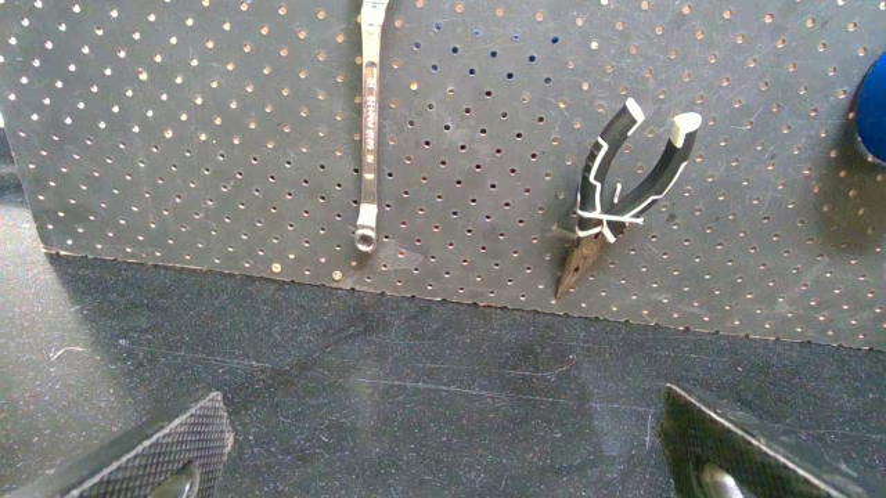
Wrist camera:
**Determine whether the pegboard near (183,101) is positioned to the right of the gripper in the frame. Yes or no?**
no

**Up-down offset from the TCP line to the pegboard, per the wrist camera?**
up: 1.0 inches

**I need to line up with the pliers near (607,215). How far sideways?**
right: 4.1 inches

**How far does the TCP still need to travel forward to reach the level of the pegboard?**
approx. 10.1 inches

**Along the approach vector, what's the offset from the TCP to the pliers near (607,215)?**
approx. 8.7 inches

